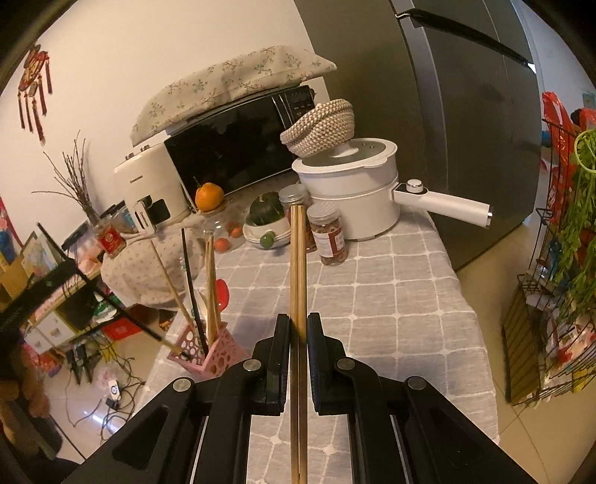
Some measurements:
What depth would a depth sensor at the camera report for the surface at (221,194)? 55.0 cm
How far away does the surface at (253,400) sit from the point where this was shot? 6.5 cm
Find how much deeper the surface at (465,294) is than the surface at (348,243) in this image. 11.8 cm
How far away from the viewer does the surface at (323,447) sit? 21.0 cm
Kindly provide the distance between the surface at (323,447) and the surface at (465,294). 67.6 cm
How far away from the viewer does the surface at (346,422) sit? 23.0 cm
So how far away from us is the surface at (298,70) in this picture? 46.1 cm
